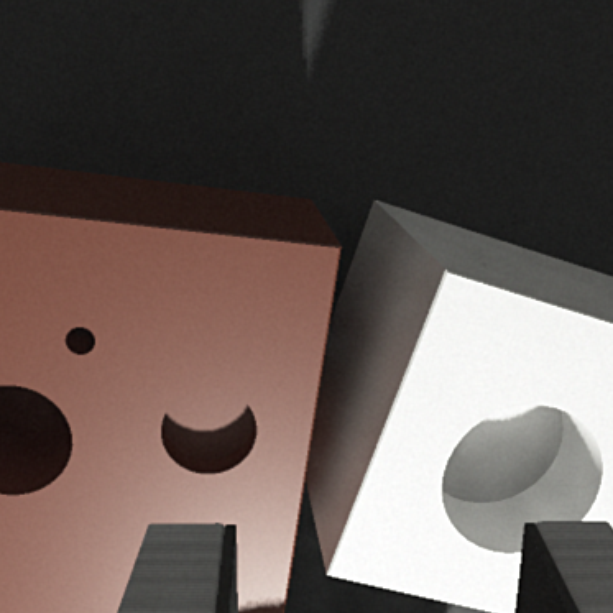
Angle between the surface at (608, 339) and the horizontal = 0 degrees
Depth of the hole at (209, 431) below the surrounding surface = 0.7cm
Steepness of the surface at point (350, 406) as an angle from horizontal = 90 degrees
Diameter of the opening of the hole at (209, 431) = 2.2cm
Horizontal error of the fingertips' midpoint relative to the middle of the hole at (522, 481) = 6.0cm
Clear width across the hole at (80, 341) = 0.6cm
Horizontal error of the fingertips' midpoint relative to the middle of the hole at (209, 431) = 3.5cm
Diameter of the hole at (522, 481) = 3.6cm
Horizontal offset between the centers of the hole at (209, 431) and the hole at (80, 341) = 3.5cm
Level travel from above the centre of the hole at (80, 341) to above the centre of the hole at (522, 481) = 9.7cm
